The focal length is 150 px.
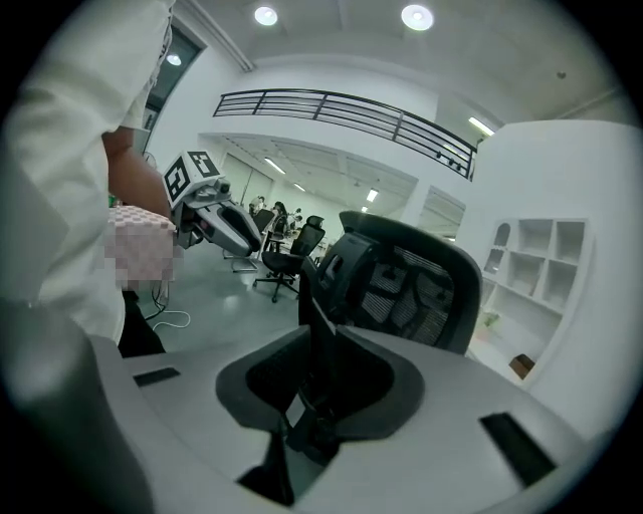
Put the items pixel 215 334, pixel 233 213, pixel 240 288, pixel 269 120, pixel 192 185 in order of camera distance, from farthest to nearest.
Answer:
pixel 269 120, pixel 240 288, pixel 215 334, pixel 233 213, pixel 192 185

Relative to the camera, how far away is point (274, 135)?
2.40m

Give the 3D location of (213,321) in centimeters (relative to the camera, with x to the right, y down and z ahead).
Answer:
(-98.6, 63.3, 113.2)

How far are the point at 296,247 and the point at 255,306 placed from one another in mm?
984

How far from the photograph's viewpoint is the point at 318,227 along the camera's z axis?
2.05 metres

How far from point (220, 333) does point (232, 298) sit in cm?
53.8

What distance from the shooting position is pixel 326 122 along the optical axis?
2186mm

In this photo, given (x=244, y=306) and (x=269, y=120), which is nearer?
(x=244, y=306)

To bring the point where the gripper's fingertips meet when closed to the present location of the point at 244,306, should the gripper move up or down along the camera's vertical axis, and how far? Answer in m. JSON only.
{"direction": "down", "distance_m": 0.549}

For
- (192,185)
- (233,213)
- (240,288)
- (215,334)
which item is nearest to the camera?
(192,185)

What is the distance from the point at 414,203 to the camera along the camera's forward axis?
215.6 centimetres

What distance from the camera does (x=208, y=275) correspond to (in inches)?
67.72

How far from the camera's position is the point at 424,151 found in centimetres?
211.1

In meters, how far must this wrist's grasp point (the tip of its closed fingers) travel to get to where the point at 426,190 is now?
2.80

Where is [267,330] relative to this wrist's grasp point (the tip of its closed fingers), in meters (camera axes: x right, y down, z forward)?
(-0.521, 0.710, 1.220)

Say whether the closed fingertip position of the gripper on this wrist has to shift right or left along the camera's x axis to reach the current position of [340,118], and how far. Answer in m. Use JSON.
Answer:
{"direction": "right", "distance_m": 0.339}

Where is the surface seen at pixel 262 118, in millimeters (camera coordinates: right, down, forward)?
(-1206, -2703, 2366)

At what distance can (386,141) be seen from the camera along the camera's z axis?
2065 millimetres

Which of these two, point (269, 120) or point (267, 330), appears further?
point (269, 120)

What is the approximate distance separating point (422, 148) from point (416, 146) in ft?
0.39

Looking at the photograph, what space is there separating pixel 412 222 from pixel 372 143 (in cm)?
146.5

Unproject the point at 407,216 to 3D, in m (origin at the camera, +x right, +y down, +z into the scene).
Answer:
(1.366, -0.576, 2.218)

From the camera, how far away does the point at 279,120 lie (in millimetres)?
2319

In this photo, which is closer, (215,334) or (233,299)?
(215,334)

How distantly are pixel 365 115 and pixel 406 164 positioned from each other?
1.22 metres

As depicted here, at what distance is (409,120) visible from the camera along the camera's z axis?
2039 mm

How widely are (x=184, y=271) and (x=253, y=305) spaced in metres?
1.05
